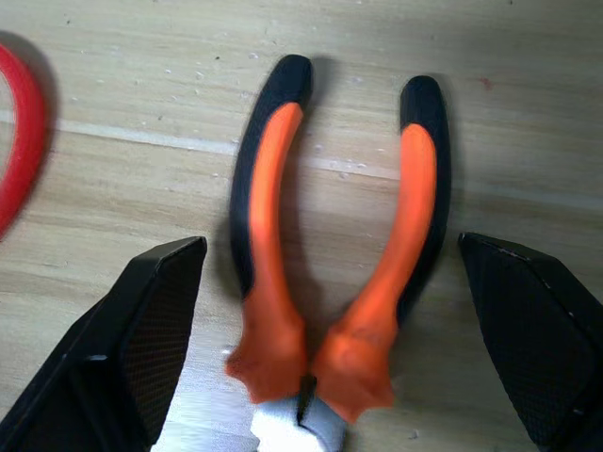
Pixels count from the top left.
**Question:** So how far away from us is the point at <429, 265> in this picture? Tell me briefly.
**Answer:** The point at <429, 265> lies at roughly 3.7 in from the camera.

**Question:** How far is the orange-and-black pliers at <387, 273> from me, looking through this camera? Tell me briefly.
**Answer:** From the lens, the orange-and-black pliers at <387, 273> is about 3.6 in away.

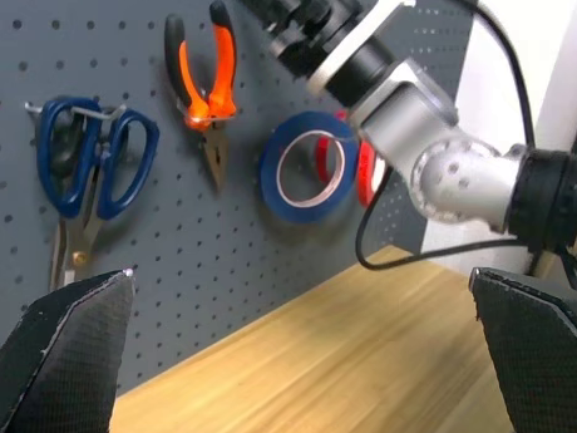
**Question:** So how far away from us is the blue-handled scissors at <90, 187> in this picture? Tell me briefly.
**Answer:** The blue-handled scissors at <90, 187> lies at roughly 12.5 in from the camera.

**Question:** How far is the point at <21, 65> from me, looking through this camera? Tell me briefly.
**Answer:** From the lens, the point at <21, 65> is about 11.4 in away.

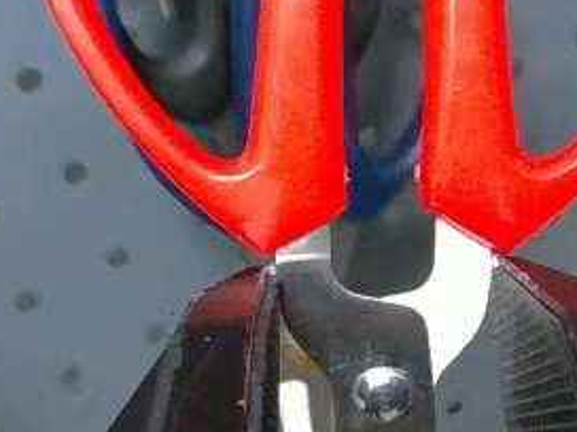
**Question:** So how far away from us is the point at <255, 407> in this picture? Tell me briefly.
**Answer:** The point at <255, 407> lies at roughly 2.9 in from the camera.

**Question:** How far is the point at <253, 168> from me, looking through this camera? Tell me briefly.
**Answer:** From the lens, the point at <253, 168> is about 3.9 in away.

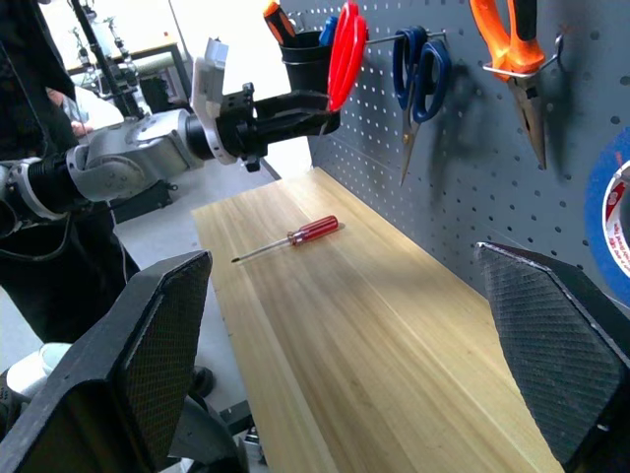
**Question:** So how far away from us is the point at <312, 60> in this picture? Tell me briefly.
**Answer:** The point at <312, 60> lies at roughly 17.8 in from the camera.

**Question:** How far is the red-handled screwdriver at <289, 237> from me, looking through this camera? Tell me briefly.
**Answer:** From the lens, the red-handled screwdriver at <289, 237> is about 24.3 in away.

